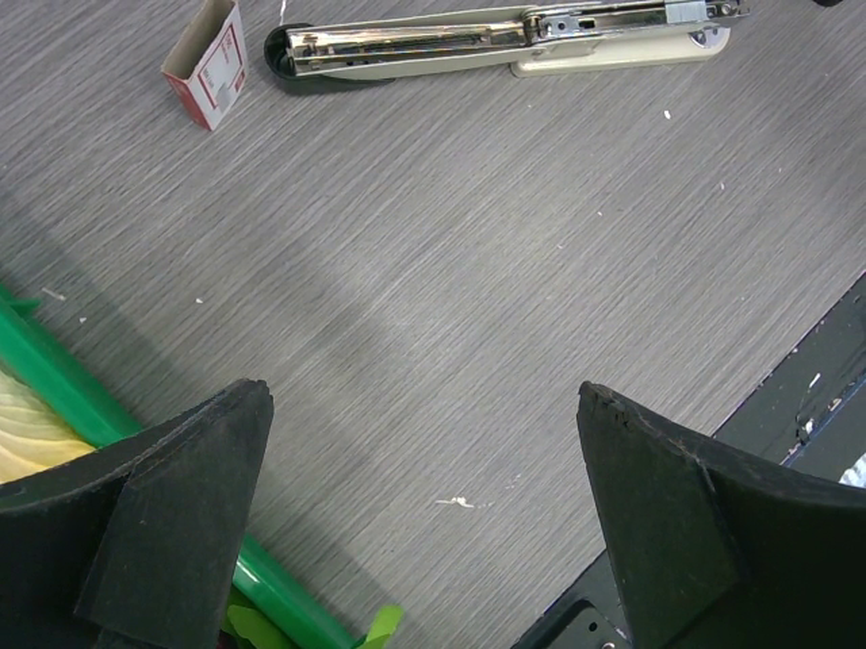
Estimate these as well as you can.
The axial distance from the jaws to the stapler at (x=602, y=34) is 23.5 centimeters.
The lateral move that lines the hand up with the stapler at (x=602, y=34) is 10.1 centimeters to the right.
